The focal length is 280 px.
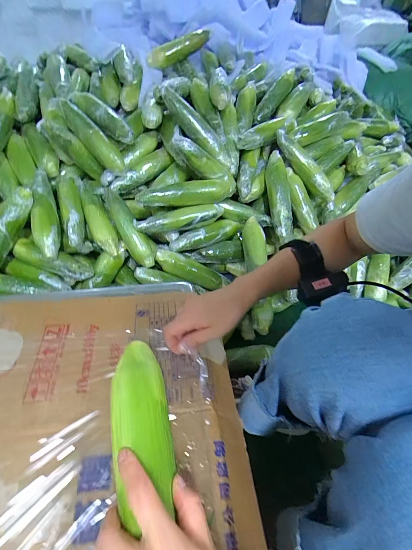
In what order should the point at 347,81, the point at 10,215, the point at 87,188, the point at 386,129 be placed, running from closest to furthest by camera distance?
the point at 10,215 → the point at 87,188 → the point at 386,129 → the point at 347,81

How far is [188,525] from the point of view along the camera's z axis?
0.726ft

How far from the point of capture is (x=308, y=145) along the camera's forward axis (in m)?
0.828

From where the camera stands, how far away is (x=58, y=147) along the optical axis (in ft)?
2.208

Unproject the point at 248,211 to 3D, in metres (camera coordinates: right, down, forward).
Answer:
(0.116, -0.172, 0.766)

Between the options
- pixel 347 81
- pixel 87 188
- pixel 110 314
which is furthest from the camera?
pixel 347 81

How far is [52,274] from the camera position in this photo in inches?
25.79

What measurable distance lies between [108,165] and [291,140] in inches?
19.61

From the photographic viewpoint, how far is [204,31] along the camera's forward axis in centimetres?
83.9

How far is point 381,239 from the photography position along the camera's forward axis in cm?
34.4

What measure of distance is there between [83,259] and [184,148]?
14.65 inches

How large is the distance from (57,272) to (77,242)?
0.283 feet

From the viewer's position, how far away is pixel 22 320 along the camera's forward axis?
430 mm

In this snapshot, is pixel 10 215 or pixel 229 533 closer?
pixel 229 533

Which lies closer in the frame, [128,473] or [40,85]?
[128,473]

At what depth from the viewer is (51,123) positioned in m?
0.622

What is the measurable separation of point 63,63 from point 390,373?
40.25 inches

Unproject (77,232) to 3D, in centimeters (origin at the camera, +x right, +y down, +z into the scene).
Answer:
(-29.4, -9.6, 64.5)

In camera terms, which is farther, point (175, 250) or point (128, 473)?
point (175, 250)

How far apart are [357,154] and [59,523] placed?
3.595ft

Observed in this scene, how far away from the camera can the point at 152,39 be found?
94.4 cm

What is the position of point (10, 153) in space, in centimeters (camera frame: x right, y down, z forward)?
(-48.5, -30.1, 70.3)

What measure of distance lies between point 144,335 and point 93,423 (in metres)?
0.129
